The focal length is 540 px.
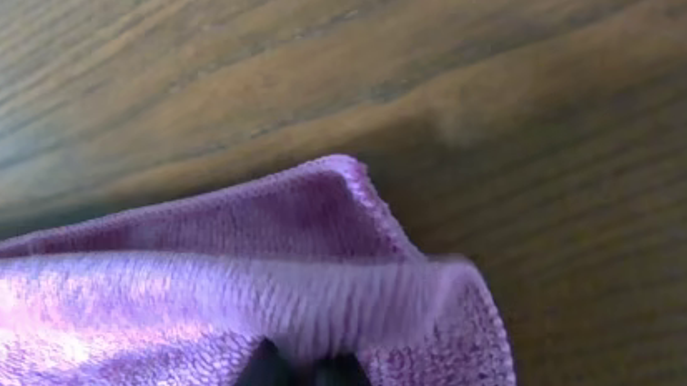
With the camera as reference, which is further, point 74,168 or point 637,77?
point 74,168

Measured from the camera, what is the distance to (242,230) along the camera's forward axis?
0.464 ft

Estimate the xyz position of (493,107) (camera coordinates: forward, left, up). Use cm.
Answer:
(12.9, -3.5, 2.0)

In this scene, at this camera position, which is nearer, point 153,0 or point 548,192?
point 548,192

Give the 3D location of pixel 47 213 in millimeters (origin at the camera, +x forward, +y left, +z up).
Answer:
(183, 105, -7)

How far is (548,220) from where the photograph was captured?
122 mm

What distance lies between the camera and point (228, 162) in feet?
0.511

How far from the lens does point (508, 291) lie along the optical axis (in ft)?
0.403

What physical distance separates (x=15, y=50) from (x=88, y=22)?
4.0 cm

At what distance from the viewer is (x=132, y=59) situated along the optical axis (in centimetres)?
17.7

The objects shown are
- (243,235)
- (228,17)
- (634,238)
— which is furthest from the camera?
(228,17)

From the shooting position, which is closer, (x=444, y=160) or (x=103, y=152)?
(x=444, y=160)

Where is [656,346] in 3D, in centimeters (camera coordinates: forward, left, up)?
(11.1, -6.1, -3.0)

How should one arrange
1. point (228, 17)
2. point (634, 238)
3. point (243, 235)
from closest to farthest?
1. point (634, 238)
2. point (243, 235)
3. point (228, 17)

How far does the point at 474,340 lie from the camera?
0.364ft

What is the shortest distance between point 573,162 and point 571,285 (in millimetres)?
26

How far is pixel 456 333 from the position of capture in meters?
0.111

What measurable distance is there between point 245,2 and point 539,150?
0.313 ft

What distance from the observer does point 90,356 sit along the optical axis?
0.480 feet

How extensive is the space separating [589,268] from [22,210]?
18.3 centimetres

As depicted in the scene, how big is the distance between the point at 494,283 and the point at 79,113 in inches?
5.84

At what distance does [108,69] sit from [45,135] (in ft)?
0.119

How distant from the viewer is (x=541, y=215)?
0.401 feet
